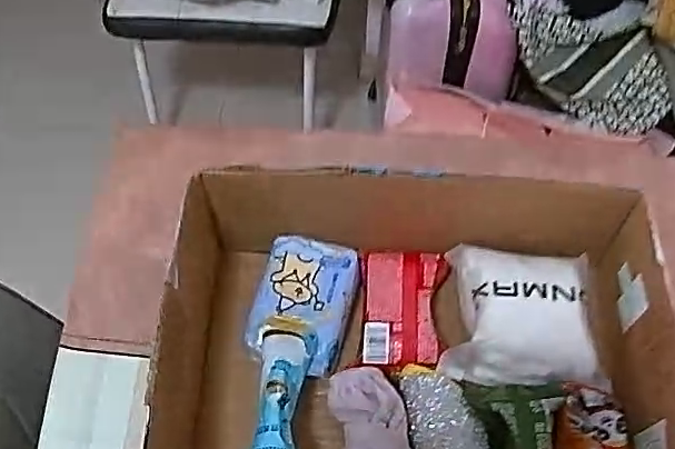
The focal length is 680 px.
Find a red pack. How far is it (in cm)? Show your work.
Pixel: (400, 303)
Opposite edges: (363, 308), (432, 312)
Size in the image = √((432 - 363)² + (312 - 308)²) = 69 px
Actual size ≈ 5.3 cm
Distance = focal length × actual size / size in the image = 680 × 5.3 / 69 = 52.2 cm
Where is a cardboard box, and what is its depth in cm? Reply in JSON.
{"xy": [191, 320], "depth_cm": 50.0}
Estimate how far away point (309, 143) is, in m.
0.65
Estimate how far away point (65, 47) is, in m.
1.79
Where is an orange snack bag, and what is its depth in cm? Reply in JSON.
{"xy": [592, 442], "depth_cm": 44.0}
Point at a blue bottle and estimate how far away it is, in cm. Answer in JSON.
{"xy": [280, 442], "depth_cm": 43.7}
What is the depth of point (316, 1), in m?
1.18
